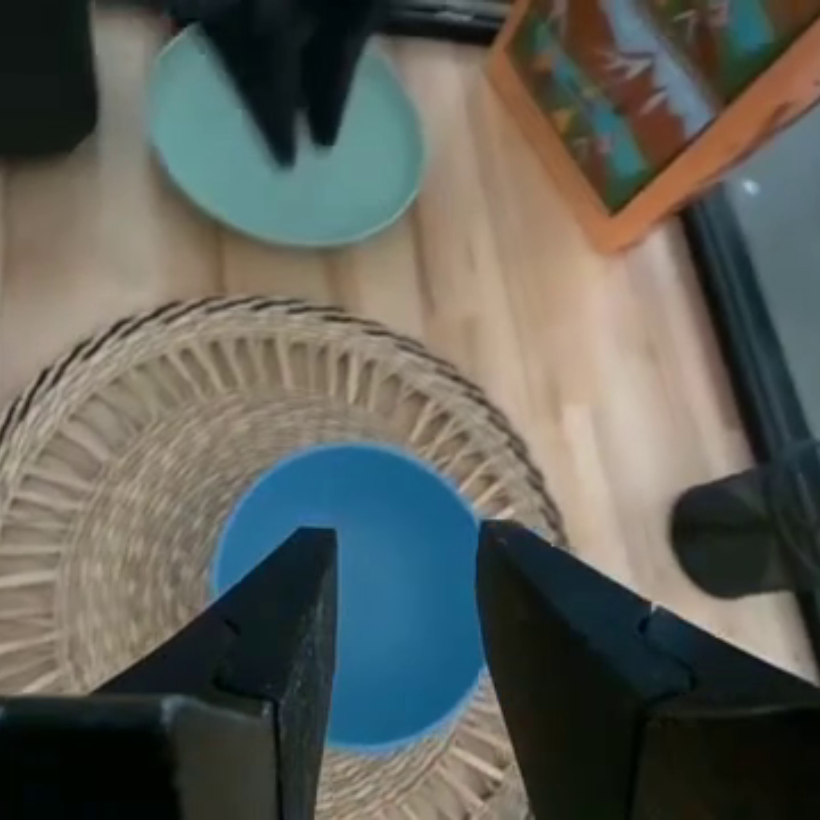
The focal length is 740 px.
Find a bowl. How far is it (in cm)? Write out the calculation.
Pixel: (354, 488)
Endpoints: (278, 463), (462, 709)
Size in pixels = √((462 - 278)² + (709 - 463)²) = 307 px
Real size ≈ 15.6 cm
Depth = focal length × real size / size in pixels = 740 × 15.6 / 307 = 37.6 cm
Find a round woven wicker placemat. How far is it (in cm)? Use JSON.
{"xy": [222, 383], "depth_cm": 45.8}
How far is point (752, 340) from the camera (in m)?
0.581
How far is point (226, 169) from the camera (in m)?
0.506
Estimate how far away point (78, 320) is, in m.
0.453
